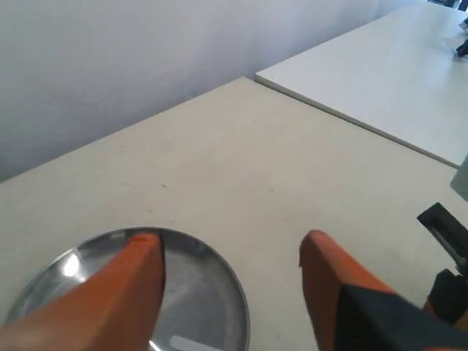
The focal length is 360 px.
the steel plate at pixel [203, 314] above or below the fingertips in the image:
Below
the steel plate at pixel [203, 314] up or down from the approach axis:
Down
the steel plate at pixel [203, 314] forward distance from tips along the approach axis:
227 mm
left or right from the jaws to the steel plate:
Left
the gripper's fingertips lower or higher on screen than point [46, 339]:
Higher
